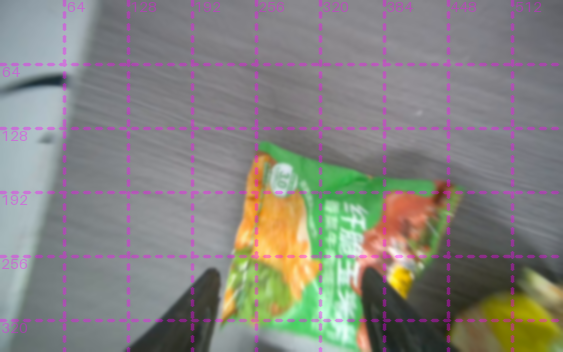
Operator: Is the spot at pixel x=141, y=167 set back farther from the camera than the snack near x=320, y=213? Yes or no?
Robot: Yes.
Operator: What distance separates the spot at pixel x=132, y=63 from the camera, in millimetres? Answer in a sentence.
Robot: Looking through the camera, the spot at pixel x=132, y=63 is about 161 mm away.
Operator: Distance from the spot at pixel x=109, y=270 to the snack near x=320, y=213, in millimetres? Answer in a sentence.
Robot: The distance of the snack near x=320, y=213 from the spot at pixel x=109, y=270 is about 181 mm.
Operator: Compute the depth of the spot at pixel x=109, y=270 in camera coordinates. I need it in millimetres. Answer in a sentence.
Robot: The distance from the camera to the spot at pixel x=109, y=270 comes out to 163 mm.
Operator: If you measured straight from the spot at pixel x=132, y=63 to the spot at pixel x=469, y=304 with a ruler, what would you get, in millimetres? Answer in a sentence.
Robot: Taking depth into account, the spot at pixel x=132, y=63 and the spot at pixel x=469, y=304 are 332 mm apart.
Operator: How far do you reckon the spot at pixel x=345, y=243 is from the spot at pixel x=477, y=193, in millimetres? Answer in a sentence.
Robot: A string stretched from the spot at pixel x=345, y=243 to the spot at pixel x=477, y=193 would measure 122 mm.
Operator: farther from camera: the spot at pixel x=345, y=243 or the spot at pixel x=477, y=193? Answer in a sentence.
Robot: Comparing how far the spot at pixel x=345, y=243 and the spot at pixel x=477, y=193 are from the camera, the farther is the spot at pixel x=477, y=193.
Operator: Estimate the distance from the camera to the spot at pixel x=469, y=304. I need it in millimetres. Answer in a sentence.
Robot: The distance between the lens and the spot at pixel x=469, y=304 is 160 mm.
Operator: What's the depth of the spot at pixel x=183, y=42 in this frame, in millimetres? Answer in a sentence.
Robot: The spot at pixel x=183, y=42 appears at a camera distance of 160 mm.
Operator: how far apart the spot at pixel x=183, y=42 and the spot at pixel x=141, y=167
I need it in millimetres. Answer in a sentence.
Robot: The distance from the spot at pixel x=183, y=42 to the spot at pixel x=141, y=167 is 102 mm.
